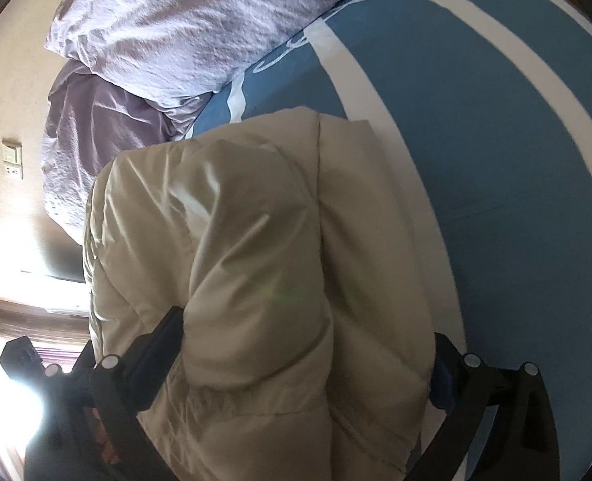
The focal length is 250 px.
Tell me which of the surface at [268, 36] and the surface at [485, 189] sits nearer to the lens. the surface at [485, 189]
The surface at [138, 276] closer than the surface at [234, 44]? (Y/N) Y
So how far away from us is the surface at [305, 29] in this picture? [centimetres] 20.8 cm
